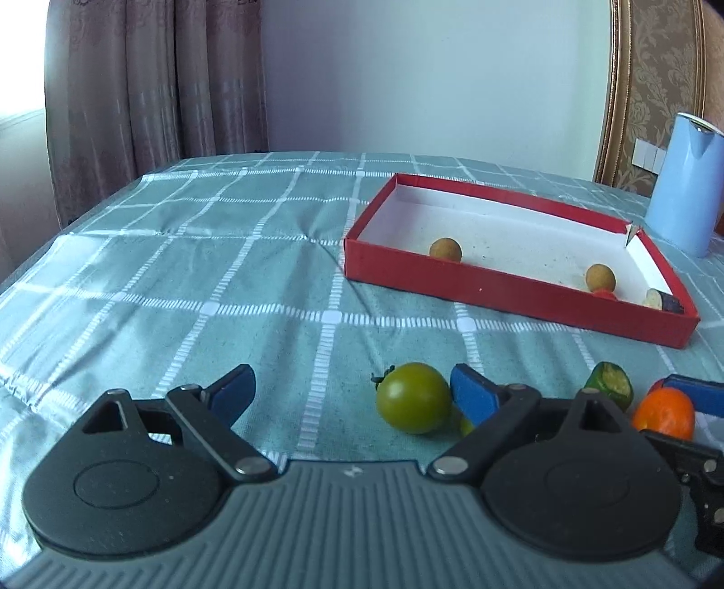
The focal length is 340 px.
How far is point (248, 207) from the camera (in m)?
0.38
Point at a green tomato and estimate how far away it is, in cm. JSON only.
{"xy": [414, 398], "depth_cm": 14.0}
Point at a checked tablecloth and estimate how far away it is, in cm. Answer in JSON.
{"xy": [181, 272], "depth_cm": 26.4}
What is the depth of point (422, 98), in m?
1.00
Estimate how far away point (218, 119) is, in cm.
103.0
